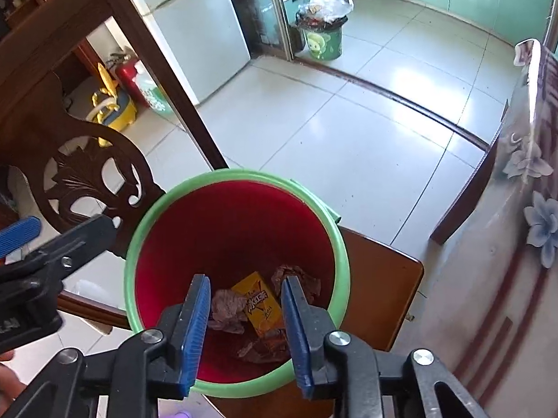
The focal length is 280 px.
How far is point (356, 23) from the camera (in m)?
1.500
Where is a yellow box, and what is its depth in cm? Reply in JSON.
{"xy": [263, 311], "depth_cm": 43.7}
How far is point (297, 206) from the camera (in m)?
0.306
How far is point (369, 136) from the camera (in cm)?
106.5
